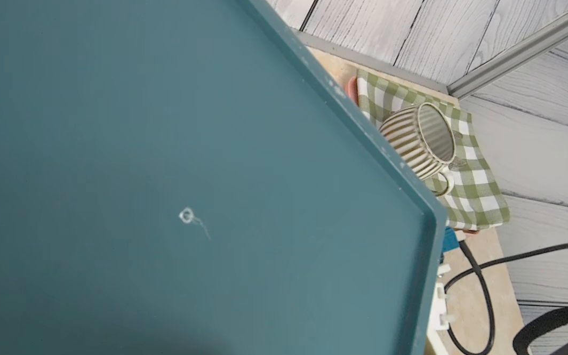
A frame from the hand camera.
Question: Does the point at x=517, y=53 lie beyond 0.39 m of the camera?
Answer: Yes

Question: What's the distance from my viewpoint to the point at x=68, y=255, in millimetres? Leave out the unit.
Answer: 74

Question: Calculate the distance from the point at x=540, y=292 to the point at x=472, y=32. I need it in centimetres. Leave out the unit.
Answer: 46.3

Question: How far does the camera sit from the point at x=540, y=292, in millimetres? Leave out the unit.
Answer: 717

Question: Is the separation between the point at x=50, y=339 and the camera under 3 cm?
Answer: No

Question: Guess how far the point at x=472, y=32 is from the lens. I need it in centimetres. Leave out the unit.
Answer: 72.3

